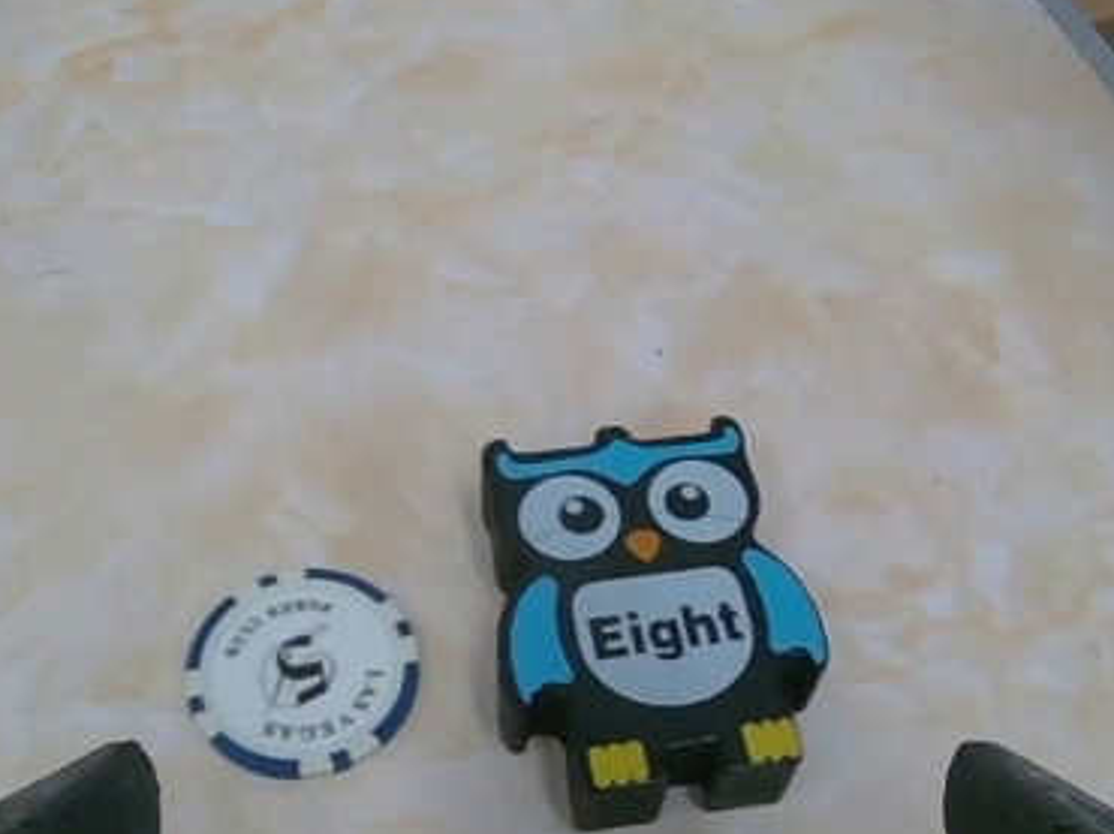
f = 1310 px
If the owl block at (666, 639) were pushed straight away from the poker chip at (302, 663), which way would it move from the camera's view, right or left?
Right.
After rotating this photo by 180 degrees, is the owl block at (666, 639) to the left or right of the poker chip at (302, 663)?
Left.
